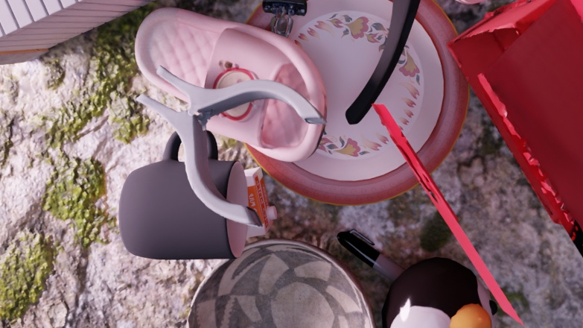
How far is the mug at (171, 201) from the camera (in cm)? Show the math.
Edge pixels: (119, 197), (247, 197)
Physical size across the view: about 11.4 cm
Size in pixels = 247 - 119 = 128 px
Focal length: about 680 px
Depth = focal length * physical size / size in pixels = 680 * 11.4 / 128 = 60.6 cm
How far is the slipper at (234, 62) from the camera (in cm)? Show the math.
Edge pixels: (137, 32), (326, 114)
Physical size across the view: about 18.7 cm
Size in pixels = sqrt((326 - 137)^2 + (114 - 32)^2) = 206 px
Depth = focal length * physical size / size in pixels = 680 * 18.7 / 206 = 61.7 cm
